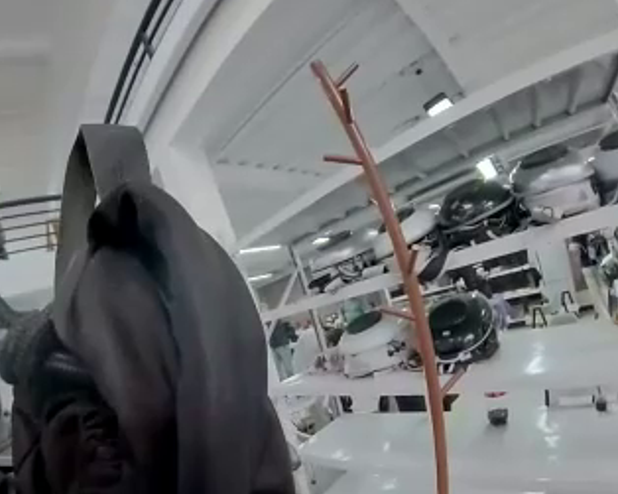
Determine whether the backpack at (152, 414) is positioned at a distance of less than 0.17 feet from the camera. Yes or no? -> No.
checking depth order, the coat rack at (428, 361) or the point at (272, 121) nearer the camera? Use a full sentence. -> Comparing the coat rack at (428, 361) with the point at (272, 121), the nearer to the camera is the coat rack at (428, 361).
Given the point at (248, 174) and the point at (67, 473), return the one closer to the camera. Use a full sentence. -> Of the point at (248, 174) and the point at (67, 473), the one in front from the camera's view is the point at (67, 473).
